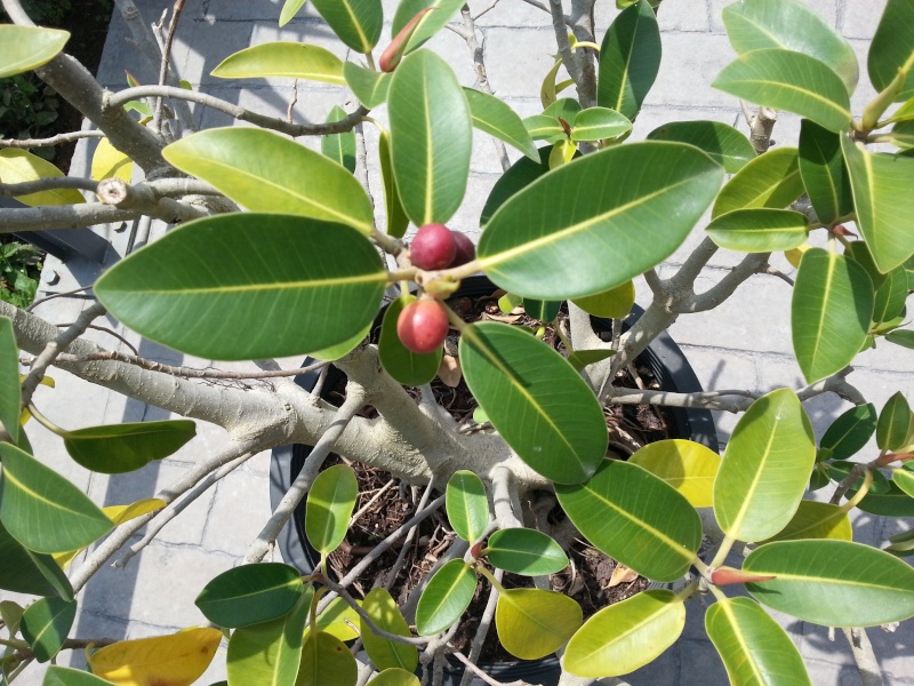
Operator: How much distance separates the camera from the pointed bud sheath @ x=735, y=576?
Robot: 38.4cm
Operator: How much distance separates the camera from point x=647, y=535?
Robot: 39.8cm
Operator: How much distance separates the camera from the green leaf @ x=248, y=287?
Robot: 28.2cm
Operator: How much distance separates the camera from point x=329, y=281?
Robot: 29.5cm
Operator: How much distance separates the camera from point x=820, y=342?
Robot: 36.8cm
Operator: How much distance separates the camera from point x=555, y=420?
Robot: 34.8cm
